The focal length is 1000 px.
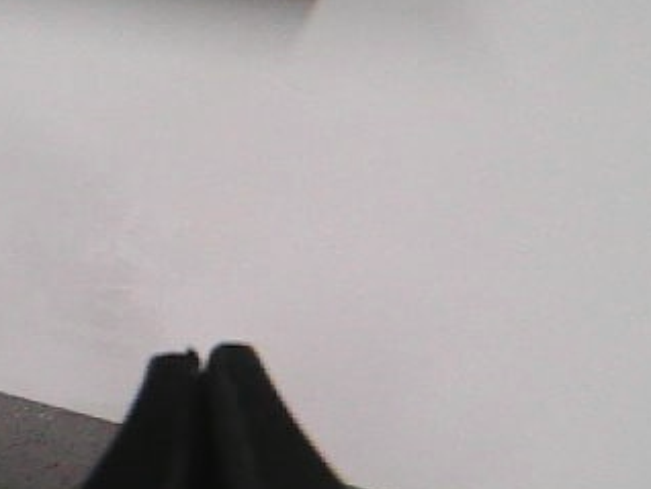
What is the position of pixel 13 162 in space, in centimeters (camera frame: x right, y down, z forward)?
(-18.3, -4.7, 57.2)

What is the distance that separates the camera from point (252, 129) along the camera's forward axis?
0.54 meters

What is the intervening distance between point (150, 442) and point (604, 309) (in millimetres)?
470

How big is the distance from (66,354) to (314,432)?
15.3 centimetres

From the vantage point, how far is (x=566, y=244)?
528 millimetres

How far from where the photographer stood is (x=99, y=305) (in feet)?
1.91

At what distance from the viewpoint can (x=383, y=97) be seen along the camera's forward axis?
0.53 m

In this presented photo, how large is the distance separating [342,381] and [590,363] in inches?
5.05

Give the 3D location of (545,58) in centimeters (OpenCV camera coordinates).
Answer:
(10.8, -9.2, 50.3)

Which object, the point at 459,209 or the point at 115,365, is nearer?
the point at 459,209

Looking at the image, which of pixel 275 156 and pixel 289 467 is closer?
pixel 289 467

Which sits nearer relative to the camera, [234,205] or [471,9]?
[471,9]

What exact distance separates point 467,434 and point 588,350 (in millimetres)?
78

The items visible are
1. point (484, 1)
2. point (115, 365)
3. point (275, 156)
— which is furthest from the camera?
point (115, 365)

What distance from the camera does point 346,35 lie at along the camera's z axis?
1.708 ft

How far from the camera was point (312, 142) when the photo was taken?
539 mm

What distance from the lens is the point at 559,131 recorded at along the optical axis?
20.20 inches

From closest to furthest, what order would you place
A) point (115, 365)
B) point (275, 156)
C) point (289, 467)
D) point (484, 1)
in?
point (289, 467)
point (484, 1)
point (275, 156)
point (115, 365)

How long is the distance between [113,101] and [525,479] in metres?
0.30

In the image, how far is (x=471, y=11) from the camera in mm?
504

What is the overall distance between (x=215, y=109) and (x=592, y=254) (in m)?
0.21

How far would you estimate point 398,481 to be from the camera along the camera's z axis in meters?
0.57

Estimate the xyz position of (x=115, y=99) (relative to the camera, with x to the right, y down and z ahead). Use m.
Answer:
(-0.118, -0.081, 0.552)
